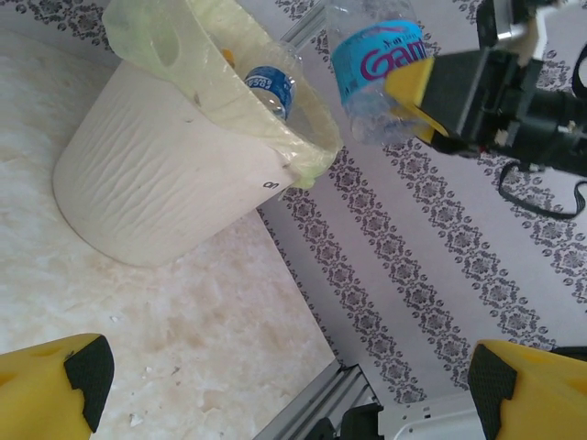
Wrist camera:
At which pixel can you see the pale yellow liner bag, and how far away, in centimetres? (165, 37), 32 cm
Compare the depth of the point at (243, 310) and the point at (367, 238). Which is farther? the point at (367, 238)
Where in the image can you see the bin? (174, 156)
